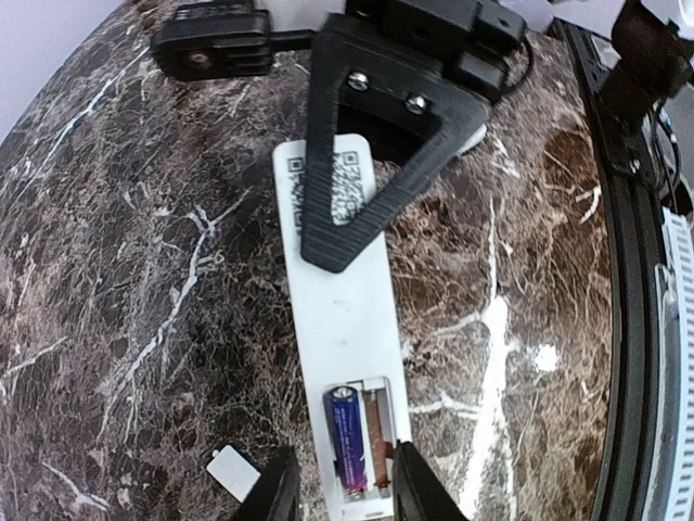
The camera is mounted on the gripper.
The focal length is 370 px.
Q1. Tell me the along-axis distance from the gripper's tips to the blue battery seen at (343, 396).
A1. roughly 2.9 centimeters

